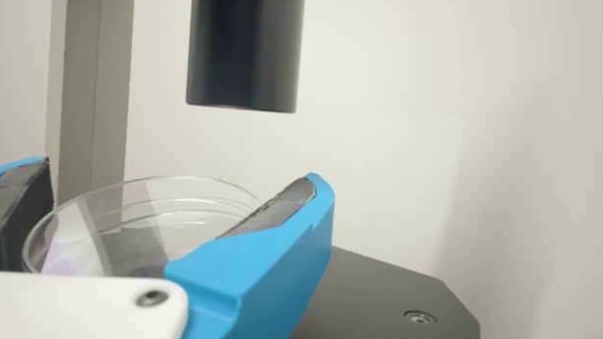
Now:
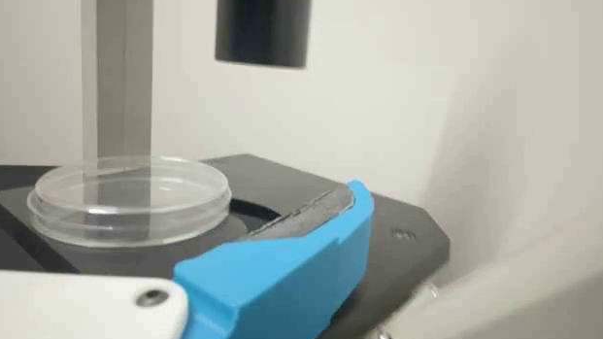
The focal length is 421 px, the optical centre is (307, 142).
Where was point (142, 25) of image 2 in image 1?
[118, 64]
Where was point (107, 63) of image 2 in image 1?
[75, 105]
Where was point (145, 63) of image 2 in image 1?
[120, 106]
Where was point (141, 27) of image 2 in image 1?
[116, 66]
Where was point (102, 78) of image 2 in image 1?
[68, 122]
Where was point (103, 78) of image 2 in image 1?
[69, 122]
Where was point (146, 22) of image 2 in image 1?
[122, 61]
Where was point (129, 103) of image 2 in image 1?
[100, 150]
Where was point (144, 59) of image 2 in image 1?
[119, 101]
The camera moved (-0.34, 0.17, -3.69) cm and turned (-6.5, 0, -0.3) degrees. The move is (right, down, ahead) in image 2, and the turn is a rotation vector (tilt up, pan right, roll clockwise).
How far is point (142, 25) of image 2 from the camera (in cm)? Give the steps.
Match in image 1: (118, 64)
Lens distortion: small
With the camera's turn undone = (118, 64) rotated by (6.5, 0, 0.3) degrees = (113, 12)
Parallax in x = 113 - 142 = -29 px
Pixels from centre = 113 - 307 = -194 px
Depth = (focal length * move right - pixels from centre * move ahead) / parallax = (421 * (-0.34) - (-194) * (-3.69)) / (-29) = (-143.14 - 715.86) / (-29) = -859 / (-29) = 29.6 cm
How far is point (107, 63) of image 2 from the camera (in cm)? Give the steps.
Match in image 1: (75, 105)
Lens distortion: small
With the camera's turn undone = (75, 105) rotated by (6.5, 0, 0.3) degrees = (71, 55)
Parallax in x = 71 - 107 = -36 px
Pixels from centre = 71 - 307 = -236 px
Depth = (focal length * move right - pixels from centre * move ahead) / parallax = (421 * (-0.34) - (-236) * (-3.69)) / (-36) = (-143.14 - 870.84) / (-36) = -1013.98 / (-36) = 28.2 cm
